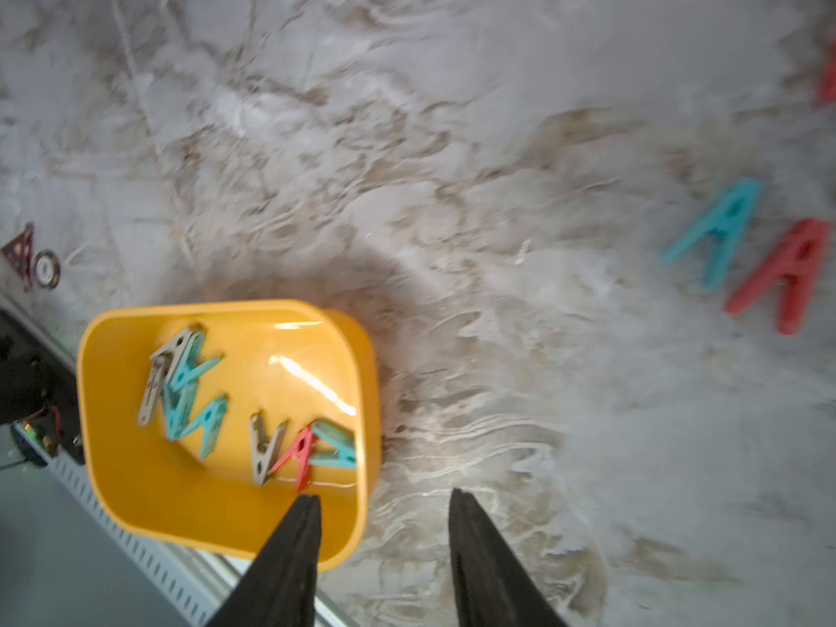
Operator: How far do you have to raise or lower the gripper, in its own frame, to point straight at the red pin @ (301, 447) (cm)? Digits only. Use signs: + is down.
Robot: 13.1
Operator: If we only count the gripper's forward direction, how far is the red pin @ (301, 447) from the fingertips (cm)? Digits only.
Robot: 14.6
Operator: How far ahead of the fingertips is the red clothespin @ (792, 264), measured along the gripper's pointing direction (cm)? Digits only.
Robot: 11.1
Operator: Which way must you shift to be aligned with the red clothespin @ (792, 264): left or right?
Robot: right
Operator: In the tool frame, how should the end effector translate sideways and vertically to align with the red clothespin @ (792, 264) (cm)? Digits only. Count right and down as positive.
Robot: (20.8, -2.7)
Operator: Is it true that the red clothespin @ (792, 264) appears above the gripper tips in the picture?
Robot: yes
